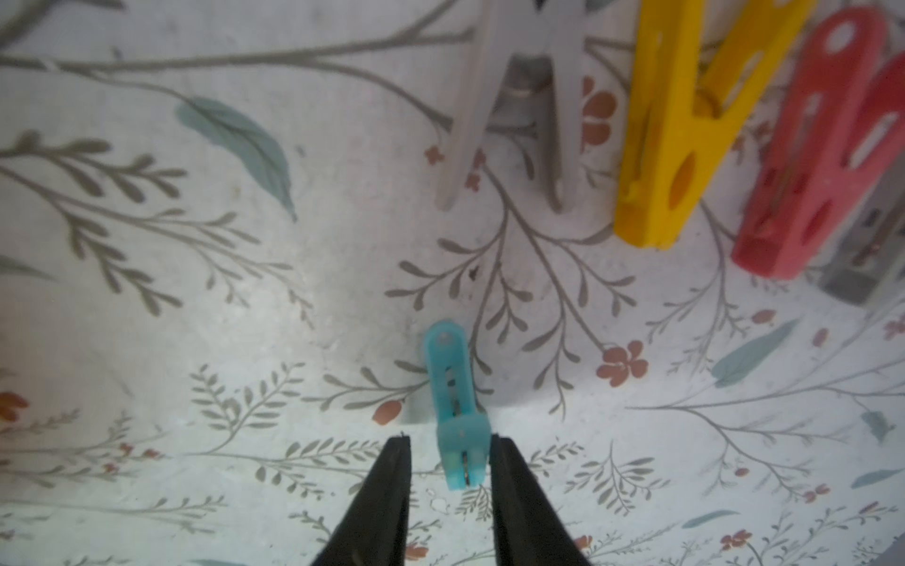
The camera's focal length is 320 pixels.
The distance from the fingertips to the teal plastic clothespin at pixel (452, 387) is 0.8 inches.
